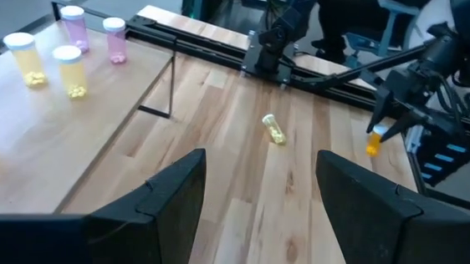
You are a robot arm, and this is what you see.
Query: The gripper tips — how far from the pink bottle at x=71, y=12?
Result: 14.9 inches, roughly.
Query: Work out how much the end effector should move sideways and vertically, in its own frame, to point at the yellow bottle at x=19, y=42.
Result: Shift 10.1 inches to the left and 1.2 inches up.
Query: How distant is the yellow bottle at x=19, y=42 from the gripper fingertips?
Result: Looks like 13.1 inches.
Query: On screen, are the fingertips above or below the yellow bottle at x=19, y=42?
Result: The fingertips appear below the yellow bottle at x=19, y=42 in the shot.
